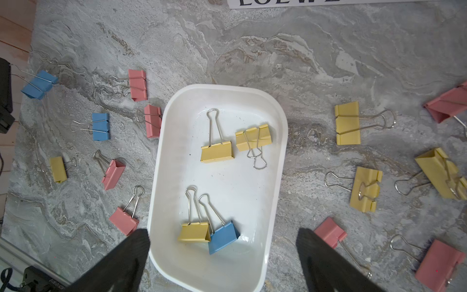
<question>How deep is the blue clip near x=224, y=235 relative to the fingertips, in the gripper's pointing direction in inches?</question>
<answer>4.0</answer>
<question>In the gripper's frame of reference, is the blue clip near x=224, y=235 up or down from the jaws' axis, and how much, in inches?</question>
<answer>5.6 down</answer>
